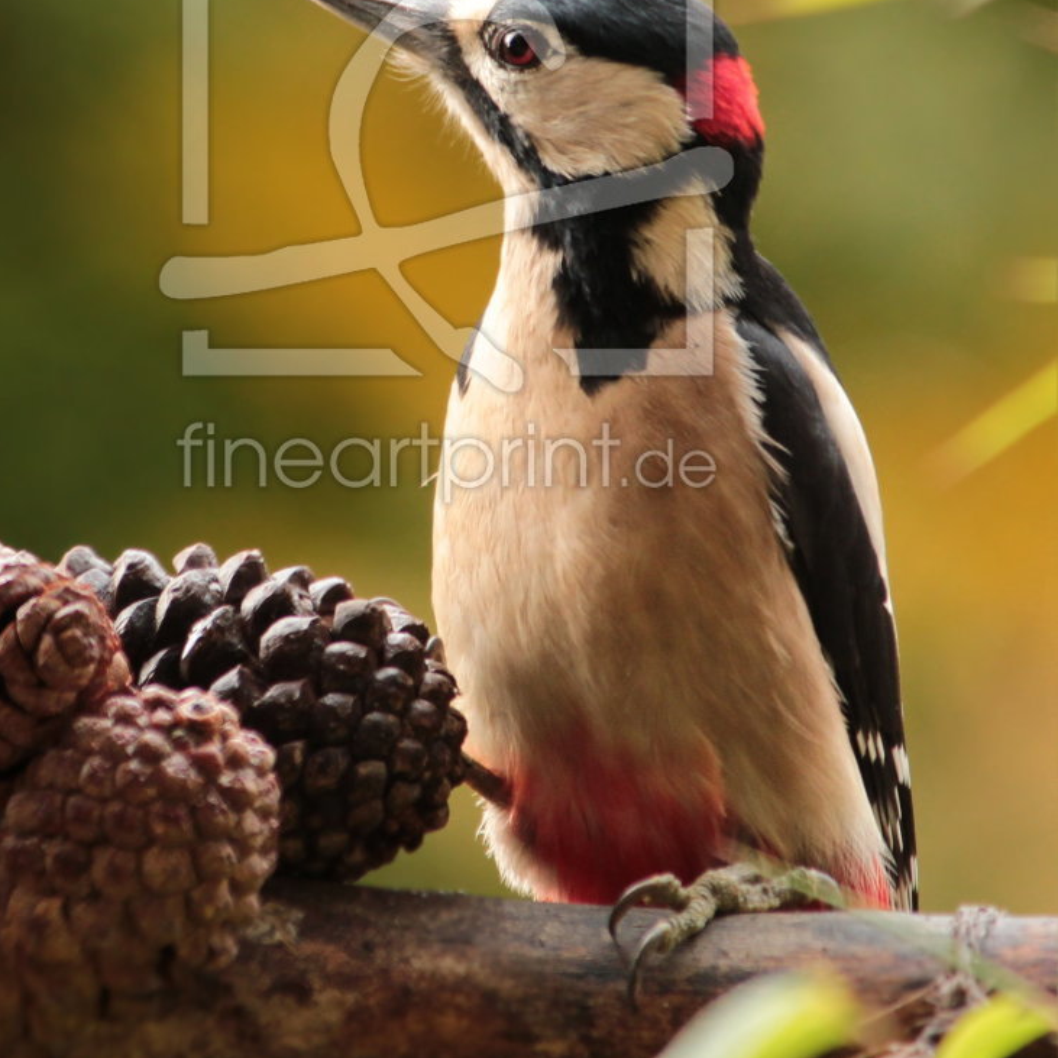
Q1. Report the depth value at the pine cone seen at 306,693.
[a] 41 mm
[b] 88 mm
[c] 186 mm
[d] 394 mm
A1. d

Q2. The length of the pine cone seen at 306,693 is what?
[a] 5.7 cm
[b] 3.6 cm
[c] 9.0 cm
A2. a

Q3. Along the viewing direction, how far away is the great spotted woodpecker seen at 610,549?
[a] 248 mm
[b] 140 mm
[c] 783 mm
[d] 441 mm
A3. d

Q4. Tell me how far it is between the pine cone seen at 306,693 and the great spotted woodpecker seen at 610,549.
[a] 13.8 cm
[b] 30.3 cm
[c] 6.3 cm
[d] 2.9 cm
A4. c

